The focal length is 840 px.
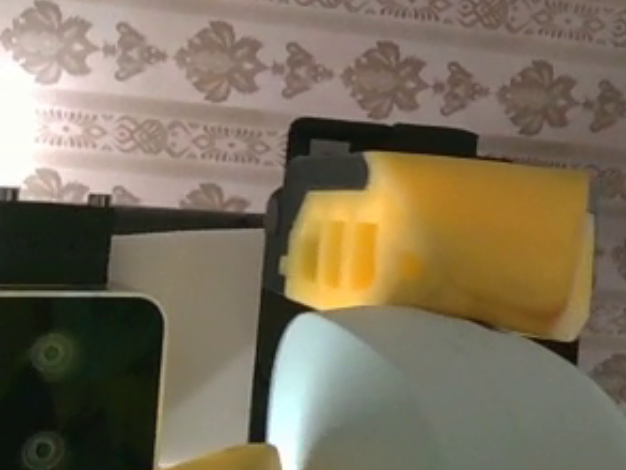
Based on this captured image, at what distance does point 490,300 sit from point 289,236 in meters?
0.053

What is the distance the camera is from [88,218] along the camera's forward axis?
18.0cm

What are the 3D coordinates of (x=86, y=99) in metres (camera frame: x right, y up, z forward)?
(-0.184, 0.113, 0.715)

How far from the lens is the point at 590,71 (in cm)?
69.0

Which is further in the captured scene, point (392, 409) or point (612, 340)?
point (612, 340)

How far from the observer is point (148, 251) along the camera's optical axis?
18.2cm

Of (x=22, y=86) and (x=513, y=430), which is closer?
(x=513, y=430)

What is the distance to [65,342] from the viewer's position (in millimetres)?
166

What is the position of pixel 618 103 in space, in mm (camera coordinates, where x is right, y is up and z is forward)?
(269, 115, 701)

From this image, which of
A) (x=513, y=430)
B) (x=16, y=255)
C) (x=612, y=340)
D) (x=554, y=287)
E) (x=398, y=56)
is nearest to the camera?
(x=513, y=430)

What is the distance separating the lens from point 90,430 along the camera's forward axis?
16.8 cm

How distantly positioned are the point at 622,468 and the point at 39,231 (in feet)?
0.428

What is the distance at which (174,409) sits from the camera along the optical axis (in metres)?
0.178

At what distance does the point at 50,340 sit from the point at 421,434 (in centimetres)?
10.5

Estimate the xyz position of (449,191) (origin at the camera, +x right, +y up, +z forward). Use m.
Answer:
(0.019, 0.006, 0.114)

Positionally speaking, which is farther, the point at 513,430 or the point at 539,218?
the point at 539,218

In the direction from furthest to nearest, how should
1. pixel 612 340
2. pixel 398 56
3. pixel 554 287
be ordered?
pixel 612 340 > pixel 398 56 > pixel 554 287

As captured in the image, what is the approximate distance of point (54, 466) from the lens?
16.6cm

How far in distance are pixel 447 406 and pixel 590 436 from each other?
1.4 centimetres

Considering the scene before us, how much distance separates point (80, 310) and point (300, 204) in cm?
4.9

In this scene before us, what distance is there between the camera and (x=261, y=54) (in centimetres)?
69.4

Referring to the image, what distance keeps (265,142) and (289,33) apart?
9.7 centimetres

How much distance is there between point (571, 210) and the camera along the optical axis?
0.114 meters
